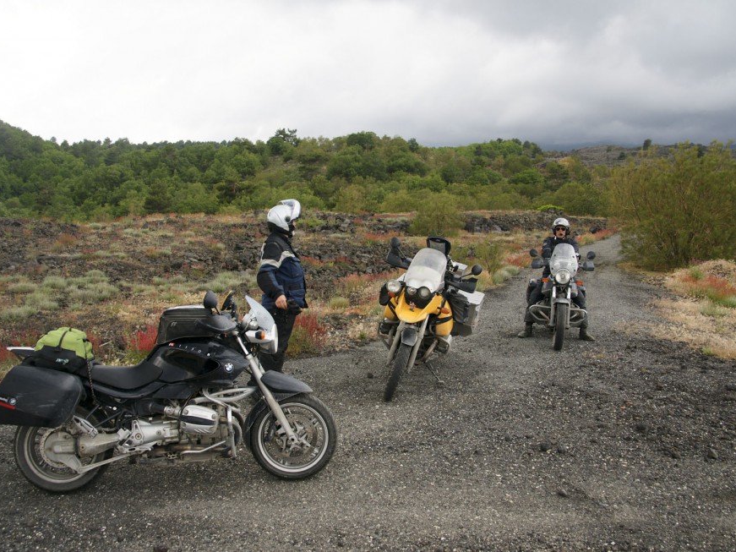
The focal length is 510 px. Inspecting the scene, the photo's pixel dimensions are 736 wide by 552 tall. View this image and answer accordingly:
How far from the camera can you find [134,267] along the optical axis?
18.1 m

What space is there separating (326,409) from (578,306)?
563 centimetres

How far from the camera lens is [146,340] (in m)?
7.18

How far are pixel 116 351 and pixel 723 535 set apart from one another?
7.06 m

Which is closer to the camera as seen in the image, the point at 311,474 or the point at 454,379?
the point at 311,474

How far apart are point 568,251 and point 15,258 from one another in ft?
66.0

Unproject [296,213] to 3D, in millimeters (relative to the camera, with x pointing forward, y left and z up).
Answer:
(5019, 709, 615)

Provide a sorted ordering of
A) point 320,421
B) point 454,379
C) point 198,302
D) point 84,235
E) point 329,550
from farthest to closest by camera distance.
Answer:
point 84,235 > point 198,302 > point 454,379 > point 320,421 > point 329,550

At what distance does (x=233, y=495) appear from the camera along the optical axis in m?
3.52

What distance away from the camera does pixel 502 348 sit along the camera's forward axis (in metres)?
7.61

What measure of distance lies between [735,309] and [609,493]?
8.90 meters

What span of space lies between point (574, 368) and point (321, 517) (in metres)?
4.30

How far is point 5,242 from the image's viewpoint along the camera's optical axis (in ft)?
74.7

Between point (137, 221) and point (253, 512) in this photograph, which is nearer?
point (253, 512)

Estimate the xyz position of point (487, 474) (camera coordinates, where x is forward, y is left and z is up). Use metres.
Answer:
(3.86, -0.89, -1.48)

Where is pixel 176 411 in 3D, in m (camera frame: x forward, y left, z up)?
(3.51, 1.33, -0.94)

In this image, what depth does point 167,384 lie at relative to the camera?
3563 mm

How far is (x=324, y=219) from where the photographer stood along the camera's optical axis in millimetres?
36167

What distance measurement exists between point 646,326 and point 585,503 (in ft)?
20.2

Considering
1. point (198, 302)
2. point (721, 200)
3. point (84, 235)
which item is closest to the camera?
point (198, 302)

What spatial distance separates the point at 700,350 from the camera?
714cm

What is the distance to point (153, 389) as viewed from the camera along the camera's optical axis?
3521 millimetres

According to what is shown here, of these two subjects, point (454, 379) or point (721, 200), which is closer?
point (454, 379)
